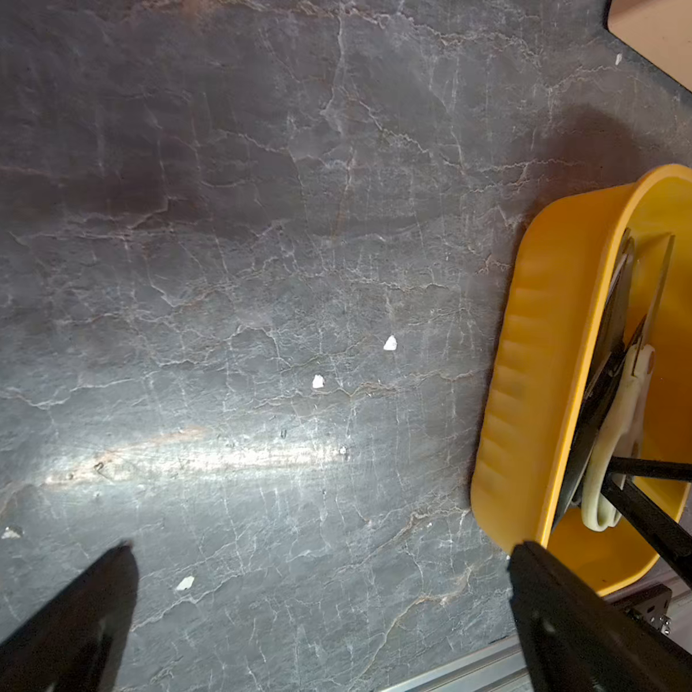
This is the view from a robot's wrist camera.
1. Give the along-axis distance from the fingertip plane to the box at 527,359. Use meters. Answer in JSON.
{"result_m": 0.138}
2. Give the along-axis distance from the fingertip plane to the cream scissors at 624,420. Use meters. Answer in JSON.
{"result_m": 0.147}
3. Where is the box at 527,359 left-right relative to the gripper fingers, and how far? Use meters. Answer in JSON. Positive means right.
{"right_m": 0.121}
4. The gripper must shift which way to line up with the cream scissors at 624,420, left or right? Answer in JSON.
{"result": "right"}
